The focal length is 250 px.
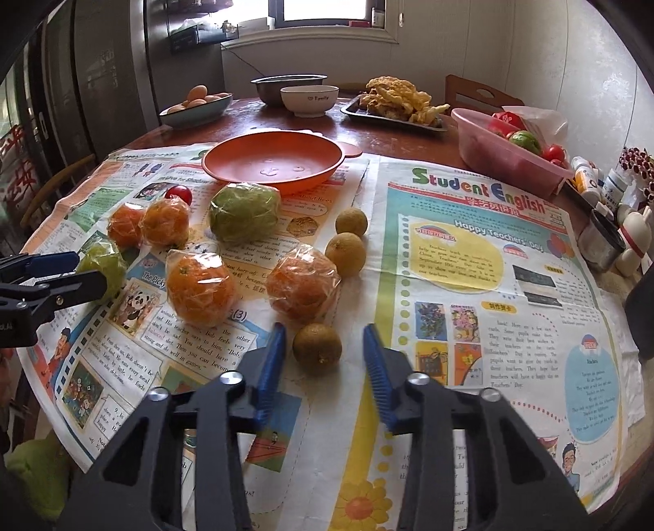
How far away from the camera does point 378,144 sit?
32.4 cm

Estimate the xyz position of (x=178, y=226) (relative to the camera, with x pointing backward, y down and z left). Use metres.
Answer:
(-0.167, -0.033, 0.111)

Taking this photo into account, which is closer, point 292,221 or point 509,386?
point 509,386

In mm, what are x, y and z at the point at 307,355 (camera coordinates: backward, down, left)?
(-111, 39, 7)

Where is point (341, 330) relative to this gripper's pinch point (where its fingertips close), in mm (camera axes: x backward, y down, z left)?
(-5, -3, -8)

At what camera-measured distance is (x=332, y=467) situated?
0.285ft

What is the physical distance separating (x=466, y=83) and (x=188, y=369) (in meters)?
1.286

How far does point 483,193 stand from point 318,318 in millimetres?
231

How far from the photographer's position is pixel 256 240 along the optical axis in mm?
174

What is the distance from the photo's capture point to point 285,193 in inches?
8.01

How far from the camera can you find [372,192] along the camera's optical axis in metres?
0.225

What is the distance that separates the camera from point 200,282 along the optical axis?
0.113 metres

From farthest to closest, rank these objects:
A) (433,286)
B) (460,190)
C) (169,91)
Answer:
(169,91) > (460,190) > (433,286)

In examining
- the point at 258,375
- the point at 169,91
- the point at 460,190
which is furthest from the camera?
the point at 169,91

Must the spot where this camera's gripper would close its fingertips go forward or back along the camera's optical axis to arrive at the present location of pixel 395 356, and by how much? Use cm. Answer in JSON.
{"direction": "back", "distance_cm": 3.6}

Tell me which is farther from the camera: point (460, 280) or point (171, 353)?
point (460, 280)

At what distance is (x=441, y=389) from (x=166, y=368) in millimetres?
135

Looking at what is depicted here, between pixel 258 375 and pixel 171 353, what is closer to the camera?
pixel 258 375

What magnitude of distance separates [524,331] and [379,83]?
0.489 m

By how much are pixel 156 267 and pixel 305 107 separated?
385 millimetres

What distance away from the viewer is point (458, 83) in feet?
2.462

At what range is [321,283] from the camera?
4.84 inches

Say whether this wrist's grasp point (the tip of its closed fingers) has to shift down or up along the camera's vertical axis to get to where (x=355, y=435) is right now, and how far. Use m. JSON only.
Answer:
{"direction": "down", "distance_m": 0.041}

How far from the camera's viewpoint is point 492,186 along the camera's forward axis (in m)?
0.233

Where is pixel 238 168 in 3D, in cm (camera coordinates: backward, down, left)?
(-25.4, -11.4, 9.6)

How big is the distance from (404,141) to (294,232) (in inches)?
10.94

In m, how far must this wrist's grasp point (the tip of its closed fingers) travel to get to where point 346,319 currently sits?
0.017
